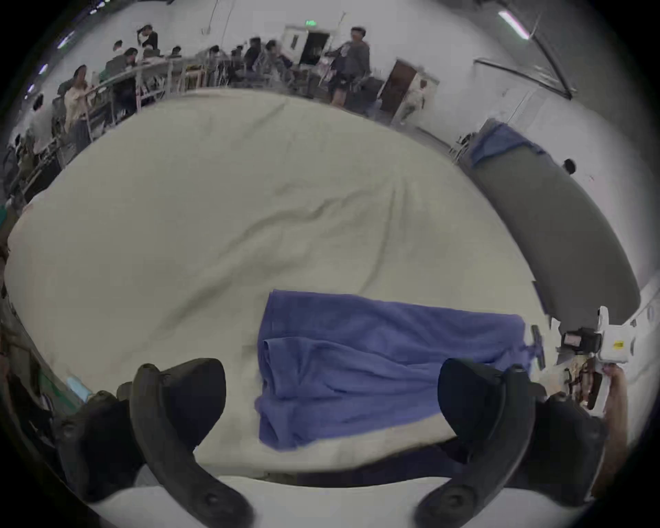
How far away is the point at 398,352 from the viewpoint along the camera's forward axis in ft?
0.743

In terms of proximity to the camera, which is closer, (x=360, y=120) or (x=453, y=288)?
(x=453, y=288)

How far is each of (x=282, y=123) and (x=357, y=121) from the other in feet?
1.752

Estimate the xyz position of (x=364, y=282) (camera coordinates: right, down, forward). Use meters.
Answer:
(0.049, 0.025, 0.279)

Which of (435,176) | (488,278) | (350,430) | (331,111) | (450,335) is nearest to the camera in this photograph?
(350,430)

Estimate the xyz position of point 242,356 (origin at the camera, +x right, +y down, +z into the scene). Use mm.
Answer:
(-91, 97, 177)

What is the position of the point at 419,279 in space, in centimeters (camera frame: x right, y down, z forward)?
(15.7, 2.6, 32.0)

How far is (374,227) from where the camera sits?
0.355 meters

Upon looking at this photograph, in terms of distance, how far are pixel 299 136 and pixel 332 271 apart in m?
0.456

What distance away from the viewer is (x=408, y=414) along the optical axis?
182mm

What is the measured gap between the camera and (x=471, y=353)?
256 millimetres

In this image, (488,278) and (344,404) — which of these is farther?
(488,278)

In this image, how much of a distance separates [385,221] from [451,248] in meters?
0.195

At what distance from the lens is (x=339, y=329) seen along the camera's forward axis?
22.3cm

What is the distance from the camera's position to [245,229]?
0.861 feet

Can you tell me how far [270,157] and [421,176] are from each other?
542 mm

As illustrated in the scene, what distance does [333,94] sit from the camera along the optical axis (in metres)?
2.880

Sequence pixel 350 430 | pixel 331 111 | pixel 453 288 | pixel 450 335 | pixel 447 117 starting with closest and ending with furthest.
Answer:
pixel 350 430
pixel 450 335
pixel 453 288
pixel 331 111
pixel 447 117

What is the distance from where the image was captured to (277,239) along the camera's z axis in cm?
27.1

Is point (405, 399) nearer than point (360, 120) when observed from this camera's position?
Yes

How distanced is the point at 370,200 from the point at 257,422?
422 mm

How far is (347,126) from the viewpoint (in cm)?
71.3

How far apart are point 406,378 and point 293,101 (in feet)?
3.963
